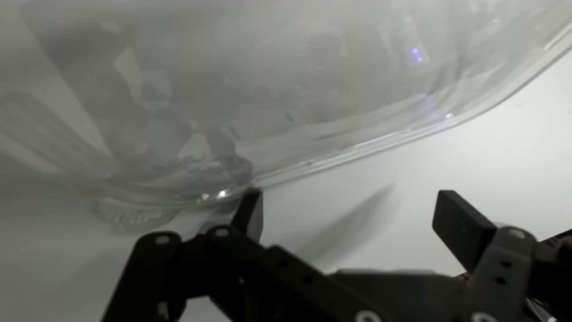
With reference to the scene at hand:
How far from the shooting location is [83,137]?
114mm

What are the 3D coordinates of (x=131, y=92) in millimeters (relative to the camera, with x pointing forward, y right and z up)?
(110, -52, 23)

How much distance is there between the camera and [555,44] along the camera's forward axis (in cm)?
16.7

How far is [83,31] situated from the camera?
0.094 metres

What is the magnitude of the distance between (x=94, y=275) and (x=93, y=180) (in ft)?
0.205

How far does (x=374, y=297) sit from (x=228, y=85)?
8.5 cm

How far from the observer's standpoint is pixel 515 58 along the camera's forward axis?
16.3 centimetres

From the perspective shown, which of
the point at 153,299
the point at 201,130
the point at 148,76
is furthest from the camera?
the point at 201,130

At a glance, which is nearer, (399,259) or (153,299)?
(153,299)

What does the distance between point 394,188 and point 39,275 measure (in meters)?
0.189

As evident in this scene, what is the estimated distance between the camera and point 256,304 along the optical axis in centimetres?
9.8

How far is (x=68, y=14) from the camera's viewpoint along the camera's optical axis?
90 mm

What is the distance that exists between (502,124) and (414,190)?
6.5cm

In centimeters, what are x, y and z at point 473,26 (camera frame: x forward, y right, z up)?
(14.1, 8.0, 5.9)

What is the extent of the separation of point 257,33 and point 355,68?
0.146 feet

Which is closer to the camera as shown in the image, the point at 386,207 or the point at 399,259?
the point at 386,207

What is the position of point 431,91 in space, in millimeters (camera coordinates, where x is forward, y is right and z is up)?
(159, 70, 34)

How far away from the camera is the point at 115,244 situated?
15.2cm

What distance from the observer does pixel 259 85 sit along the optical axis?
0.125 m

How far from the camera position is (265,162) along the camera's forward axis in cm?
15.1

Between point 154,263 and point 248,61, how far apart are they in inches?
2.88

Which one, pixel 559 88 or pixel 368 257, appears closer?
pixel 559 88

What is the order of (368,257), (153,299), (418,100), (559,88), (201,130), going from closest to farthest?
(153,299)
(201,130)
(418,100)
(559,88)
(368,257)
